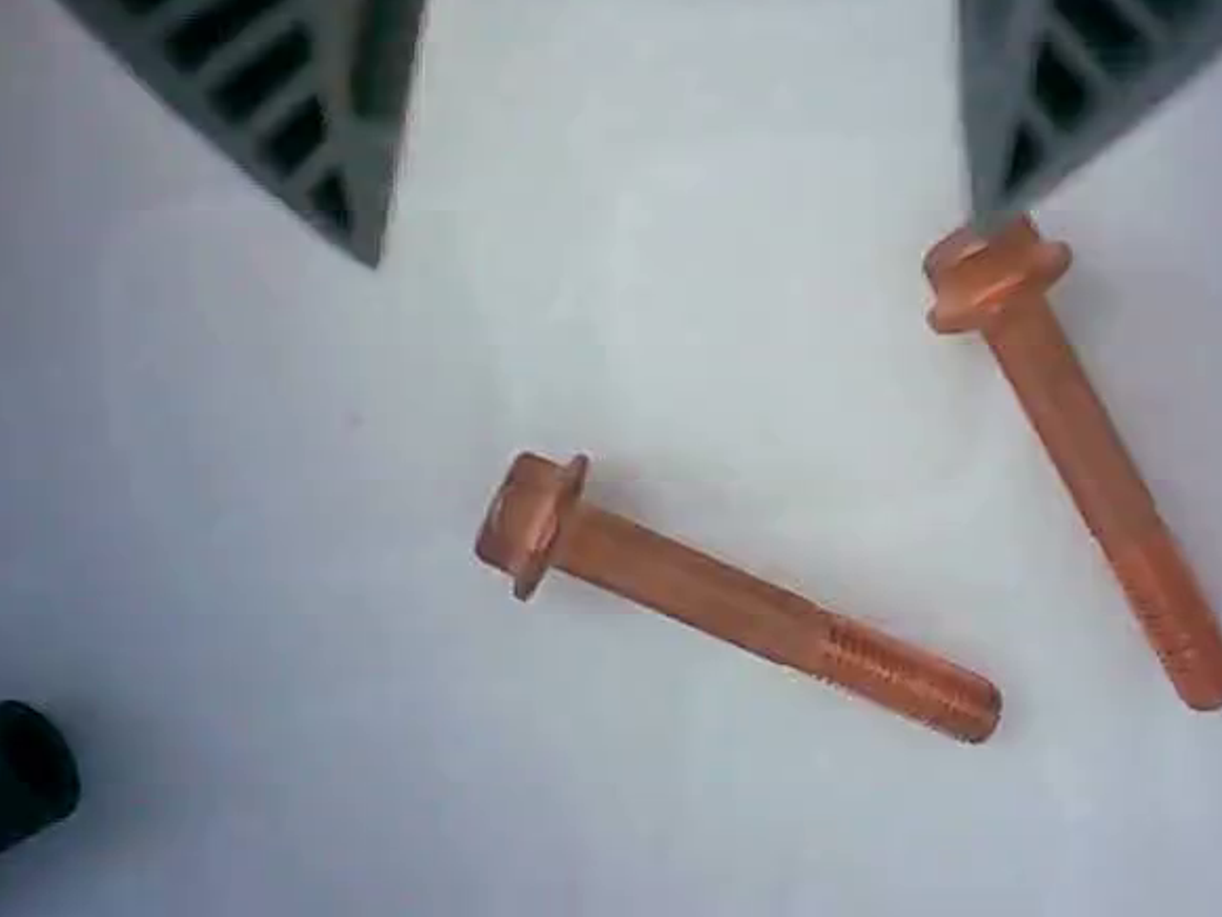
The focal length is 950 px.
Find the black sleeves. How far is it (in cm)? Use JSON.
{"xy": [5, 779], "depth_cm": 24.0}
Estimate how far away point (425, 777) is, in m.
0.256
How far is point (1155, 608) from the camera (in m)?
0.255
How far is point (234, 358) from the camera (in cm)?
27.3
